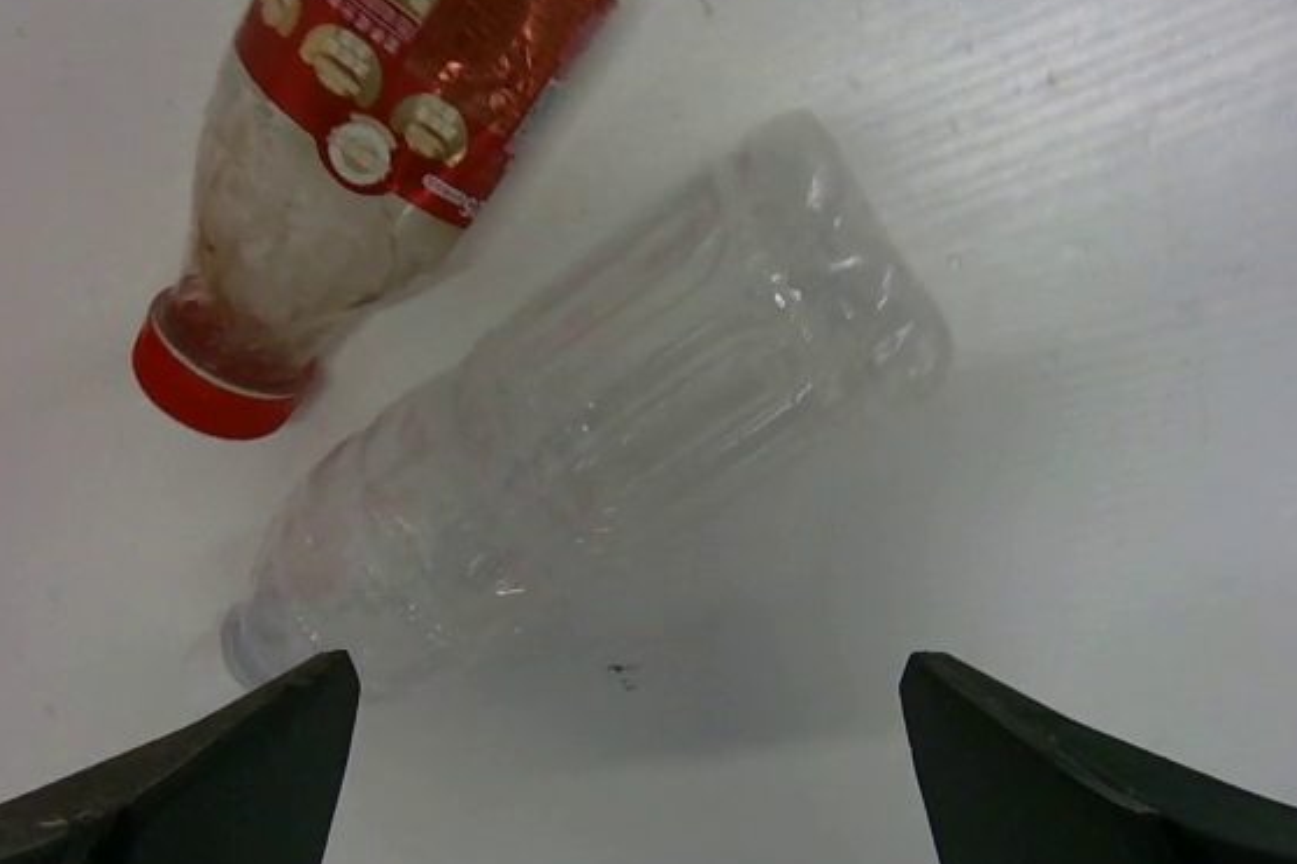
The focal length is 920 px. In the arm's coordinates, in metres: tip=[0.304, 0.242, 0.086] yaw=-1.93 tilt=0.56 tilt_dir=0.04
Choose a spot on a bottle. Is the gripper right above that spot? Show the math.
Bottle: at (380, 87)
Spot straight below the gripper: (719, 499)
Offset right in the picture ≈ -0.059 m
Offset up in the picture ≈ 0.094 m
Picture right, in the arm's axes = (cos(yaw), sin(yaw)) = (cos(-1.93), sin(-1.93)) = (-0.352, -0.936)
Picture up, in the arm's axes = (-sin(yaw), cos(yaw)) = (0.936, -0.352)
Move = offset right * picture right + offset up * picture up = -0.059 * (-0.352, -0.936) + 0.094 * (0.936, -0.352) = (0.109, 0.022) m
Target = tip + move = (0.304, 0.242) + (0.109, 0.022) = (0.413, 0.264) m
Distance to move = sqrt(0.109^2 + 0.022^2) = 0.111 m
Lined up (within 0.02 m)? 0.111 >= 0.02, so no
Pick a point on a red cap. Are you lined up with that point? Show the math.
Red cap: at (210, 406)
Spot straight below the gripper: (719, 499)
Offset right in the picture ≈ -0.119 m
Offset up in the picture ≈ 0.028 m
Picture right, in the arm's axes = (cos(yaw), sin(yaw)) = (cos(-1.93), sin(-1.93)) = (-0.352, -0.936)
Picture up, in the arm's axes = (-sin(yaw), cos(yaw)) = (0.936, -0.352)
Move = offset right * picture right + offset up * picture up = -0.119 * (-0.352, -0.936) + 0.028 * (0.936, -0.352) = (0.068, 0.102) m
Target = tip + move = (0.304, 0.242) + (0.068, 0.102) = (0.372, 0.344) m
Distance to move = sqrt(0.068^2 + 0.102^2) = 0.123 m
Lined up (within 0.02 m)? 0.123 >= 0.02, so no
